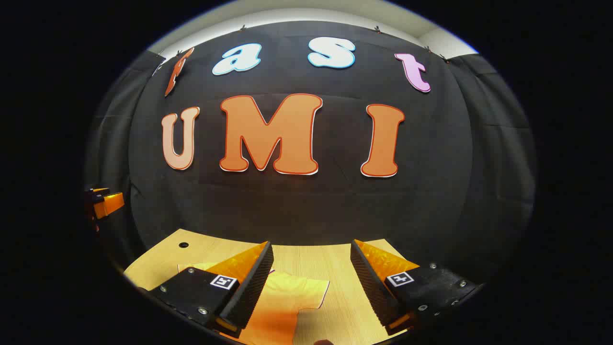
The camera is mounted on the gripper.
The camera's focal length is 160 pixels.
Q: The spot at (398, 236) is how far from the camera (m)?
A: 0.633
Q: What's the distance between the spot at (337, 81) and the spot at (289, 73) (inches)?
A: 6.8
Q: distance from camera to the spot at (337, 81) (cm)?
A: 44.1
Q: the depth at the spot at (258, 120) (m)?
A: 0.465
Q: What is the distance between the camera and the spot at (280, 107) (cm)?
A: 45.8
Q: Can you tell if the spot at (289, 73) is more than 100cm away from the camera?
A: No.
